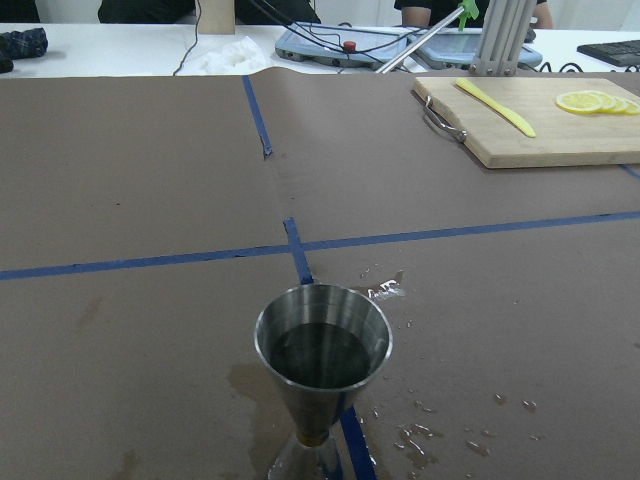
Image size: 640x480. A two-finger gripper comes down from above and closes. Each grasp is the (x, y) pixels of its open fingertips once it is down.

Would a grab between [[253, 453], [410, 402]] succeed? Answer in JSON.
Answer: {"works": true}

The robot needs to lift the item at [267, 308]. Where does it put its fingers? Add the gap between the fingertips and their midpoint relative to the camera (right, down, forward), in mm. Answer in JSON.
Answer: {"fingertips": [[227, 372], [410, 394]], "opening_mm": 71, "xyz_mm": [-1, 54, 179]}

